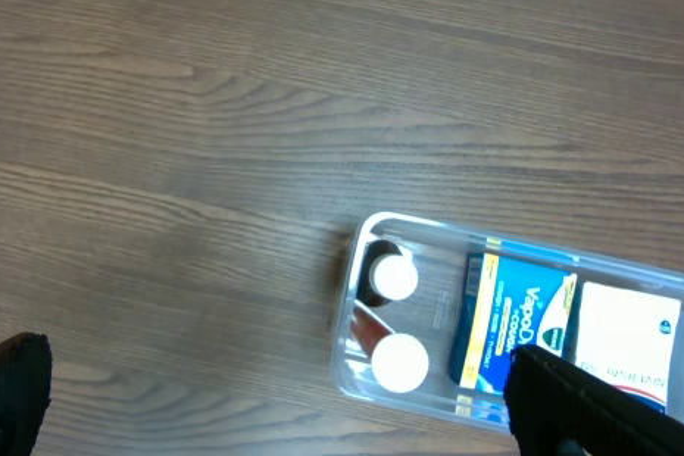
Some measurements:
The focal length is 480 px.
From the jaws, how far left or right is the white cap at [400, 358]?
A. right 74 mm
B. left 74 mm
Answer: A. right 74 mm
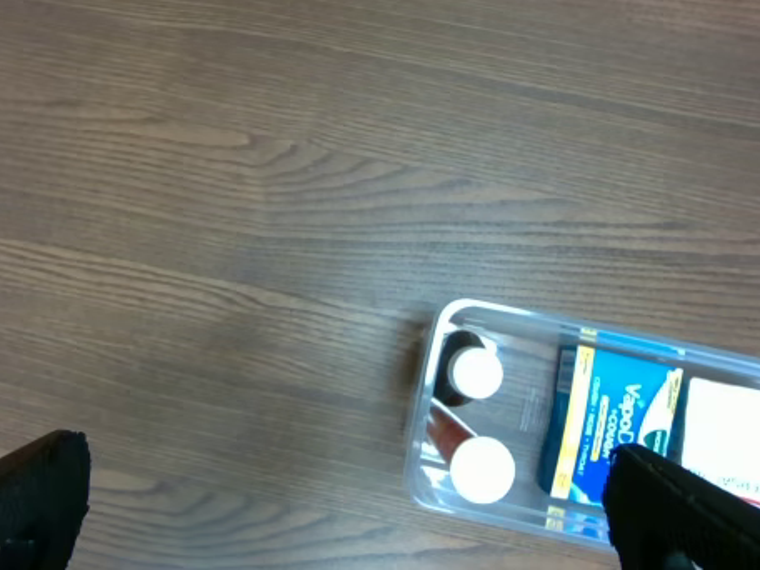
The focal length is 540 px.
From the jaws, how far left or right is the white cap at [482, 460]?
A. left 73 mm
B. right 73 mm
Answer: B. right 73 mm
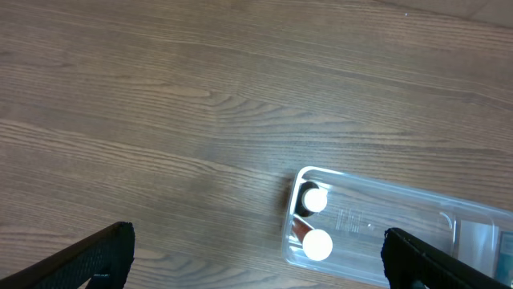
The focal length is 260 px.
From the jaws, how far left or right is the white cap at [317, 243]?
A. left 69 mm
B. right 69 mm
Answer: B. right 69 mm
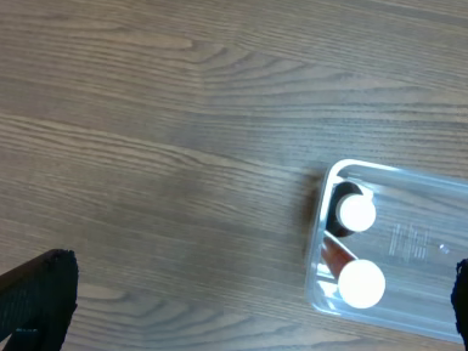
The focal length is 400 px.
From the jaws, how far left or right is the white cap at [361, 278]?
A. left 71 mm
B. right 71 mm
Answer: B. right 71 mm
